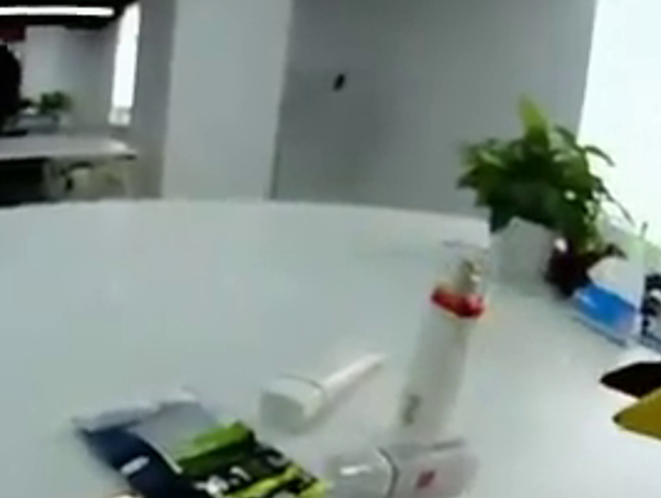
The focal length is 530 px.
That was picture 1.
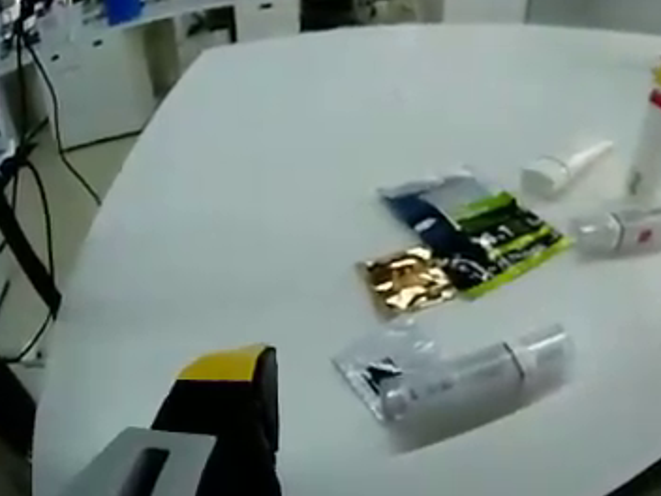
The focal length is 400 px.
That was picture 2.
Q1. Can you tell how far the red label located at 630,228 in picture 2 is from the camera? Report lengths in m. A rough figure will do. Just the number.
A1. 0.3

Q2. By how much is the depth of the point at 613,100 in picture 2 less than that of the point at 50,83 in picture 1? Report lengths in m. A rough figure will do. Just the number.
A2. 4.3

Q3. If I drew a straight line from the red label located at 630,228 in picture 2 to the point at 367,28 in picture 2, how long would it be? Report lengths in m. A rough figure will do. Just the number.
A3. 1.0

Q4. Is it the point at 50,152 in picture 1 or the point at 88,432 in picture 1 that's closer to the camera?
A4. point at 88,432 in picture 1

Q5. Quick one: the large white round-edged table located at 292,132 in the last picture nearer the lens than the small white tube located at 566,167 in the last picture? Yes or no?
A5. No

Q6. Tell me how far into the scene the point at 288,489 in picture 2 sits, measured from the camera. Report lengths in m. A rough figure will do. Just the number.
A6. 0.2

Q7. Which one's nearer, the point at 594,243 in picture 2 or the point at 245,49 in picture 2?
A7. point at 594,243 in picture 2

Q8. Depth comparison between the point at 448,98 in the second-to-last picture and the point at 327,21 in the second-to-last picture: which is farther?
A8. point at 327,21 in the second-to-last picture

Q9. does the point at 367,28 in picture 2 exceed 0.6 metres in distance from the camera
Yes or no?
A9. Yes

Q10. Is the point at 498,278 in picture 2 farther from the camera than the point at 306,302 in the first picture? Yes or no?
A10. No

